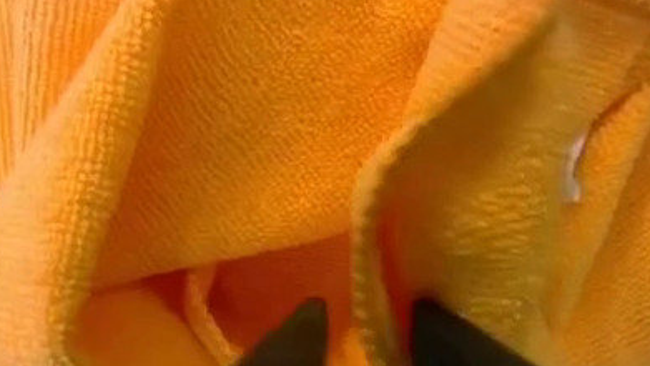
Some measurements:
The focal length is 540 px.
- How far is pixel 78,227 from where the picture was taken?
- 9.8 centimeters.
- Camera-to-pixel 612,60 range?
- 12.8 centimeters.
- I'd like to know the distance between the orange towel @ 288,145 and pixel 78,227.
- 4.8 centimeters.
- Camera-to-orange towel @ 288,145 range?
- 12.5 centimeters.
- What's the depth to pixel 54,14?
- 12.0 centimeters.
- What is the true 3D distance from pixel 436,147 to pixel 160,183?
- 5.9 centimeters.
